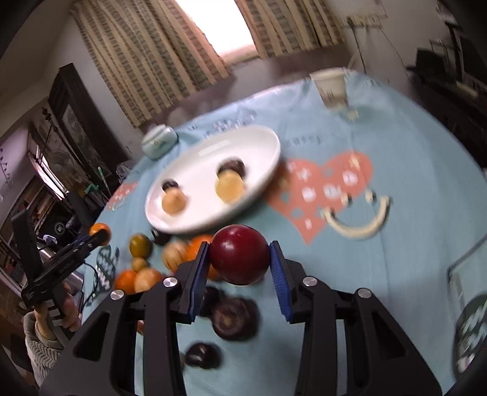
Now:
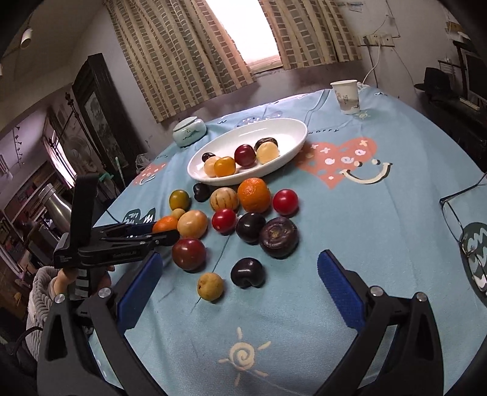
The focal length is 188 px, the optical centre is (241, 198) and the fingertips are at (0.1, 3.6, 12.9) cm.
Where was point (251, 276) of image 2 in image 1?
[202, 363]
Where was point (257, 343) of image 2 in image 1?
out of view
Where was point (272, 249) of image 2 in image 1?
[225, 335]
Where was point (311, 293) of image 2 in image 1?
[265, 387]
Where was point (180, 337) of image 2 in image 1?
out of view
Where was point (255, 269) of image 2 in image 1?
[207, 358]
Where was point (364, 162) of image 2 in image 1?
[355, 197]
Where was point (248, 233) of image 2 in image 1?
[200, 310]
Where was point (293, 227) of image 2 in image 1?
[249, 312]
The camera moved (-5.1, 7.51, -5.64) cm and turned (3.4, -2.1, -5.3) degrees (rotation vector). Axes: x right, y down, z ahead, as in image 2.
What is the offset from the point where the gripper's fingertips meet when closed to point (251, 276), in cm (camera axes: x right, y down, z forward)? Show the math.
Match in image 1: (202, 363)
Lens distortion: too large to triangulate
Estimated depth ≈ 15.9 cm
Right of the camera ≈ 0.9 cm
Down from the camera ≈ 7.0 cm
Offset = (right, down, depth) - fingertips = (0.9, 7.0, 15.9) - (0.1, 3.6, 12.9) = (0.8, 3.4, 3.0) cm
If I closed now, would that point be between the fingertips? no
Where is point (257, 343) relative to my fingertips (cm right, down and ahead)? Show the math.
Match in image 1: out of view, so can't triangulate
Estimated depth ≈ 11.9 cm
Right of the camera ≈ 1.4 cm
Down from the camera ≈ 11.7 cm
Offset = (right, down, depth) - fingertips = (1.4, 11.7, 11.9) - (0.1, 3.6, 12.9) = (1.3, 8.1, -1.0) cm
If I closed now, would that point be between the fingertips? no
